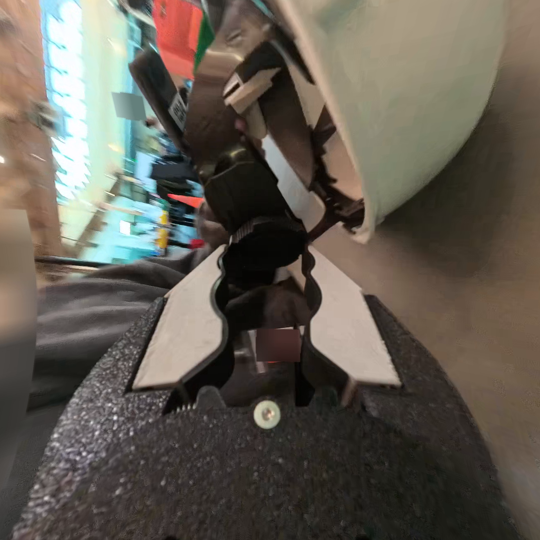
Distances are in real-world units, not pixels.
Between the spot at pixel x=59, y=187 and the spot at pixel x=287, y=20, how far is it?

about 6790 millimeters

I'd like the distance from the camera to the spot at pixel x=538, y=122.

about 147 millimeters

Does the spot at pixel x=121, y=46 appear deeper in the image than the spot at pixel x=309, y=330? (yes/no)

yes

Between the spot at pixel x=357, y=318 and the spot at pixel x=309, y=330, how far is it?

about 19 millimeters

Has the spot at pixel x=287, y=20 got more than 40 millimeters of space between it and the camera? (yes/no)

yes

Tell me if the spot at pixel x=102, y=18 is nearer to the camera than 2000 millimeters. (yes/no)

no

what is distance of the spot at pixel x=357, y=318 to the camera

about 82 millimeters

